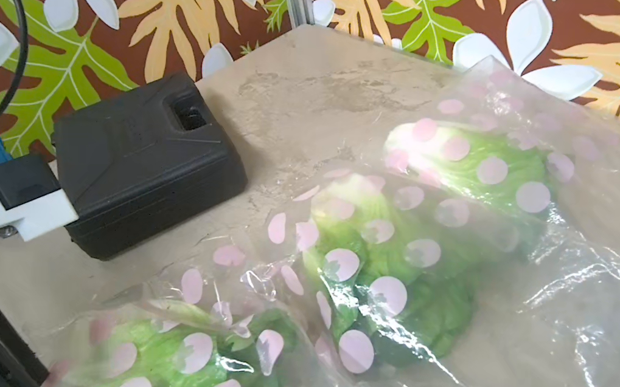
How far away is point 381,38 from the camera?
77.9 cm

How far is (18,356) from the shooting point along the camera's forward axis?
0.303 metres

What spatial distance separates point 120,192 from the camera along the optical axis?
0.456 metres

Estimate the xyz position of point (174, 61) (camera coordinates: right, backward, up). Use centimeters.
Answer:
(-23.1, -77.0, 21.5)

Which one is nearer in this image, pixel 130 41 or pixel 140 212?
pixel 140 212

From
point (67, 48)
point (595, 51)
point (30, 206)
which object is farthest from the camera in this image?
point (67, 48)

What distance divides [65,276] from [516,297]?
46.8 centimetres

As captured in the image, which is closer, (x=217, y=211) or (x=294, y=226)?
(x=294, y=226)

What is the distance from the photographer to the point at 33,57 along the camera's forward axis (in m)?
0.635

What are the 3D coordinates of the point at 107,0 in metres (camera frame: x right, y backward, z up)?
(-0.295, -0.667, 0.266)

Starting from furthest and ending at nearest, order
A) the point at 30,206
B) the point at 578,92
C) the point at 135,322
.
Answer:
the point at 578,92 > the point at 135,322 > the point at 30,206

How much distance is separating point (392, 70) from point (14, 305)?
22.48 inches

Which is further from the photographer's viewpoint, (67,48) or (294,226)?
(67,48)

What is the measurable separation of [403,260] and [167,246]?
0.296 meters

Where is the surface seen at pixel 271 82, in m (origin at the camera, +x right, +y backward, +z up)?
(-0.060, -0.708, 0.172)

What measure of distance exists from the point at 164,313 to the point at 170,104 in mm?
336

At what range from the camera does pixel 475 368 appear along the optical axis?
1.015 ft

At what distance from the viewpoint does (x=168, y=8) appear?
73.1 centimetres

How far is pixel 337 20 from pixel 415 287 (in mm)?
684

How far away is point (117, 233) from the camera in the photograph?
0.469 metres

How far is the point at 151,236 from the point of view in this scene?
1.621ft

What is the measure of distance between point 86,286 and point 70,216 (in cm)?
21.7

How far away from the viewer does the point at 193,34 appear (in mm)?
774
